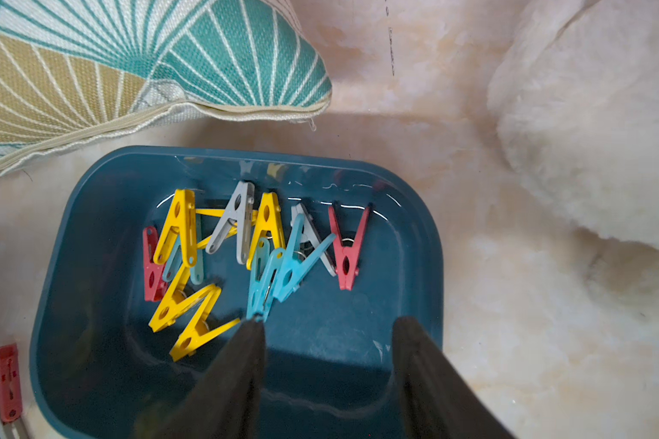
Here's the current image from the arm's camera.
* **forward distance from the fingertips along the approach axis to the grey clothespin at (309, 231):** 11.4 cm
* **depth reading for the red clothespin at (155, 284):** 23.2 cm
* **claw alignment to the white plush toy:** 11.8 cm to the right, 6.6 cm up
* **the grey clothespin at (309, 231) lateral side vs the fingertips:** left
* **the white plush toy ahead of fingertips along the gripper's pointing direction:** 6.1 cm
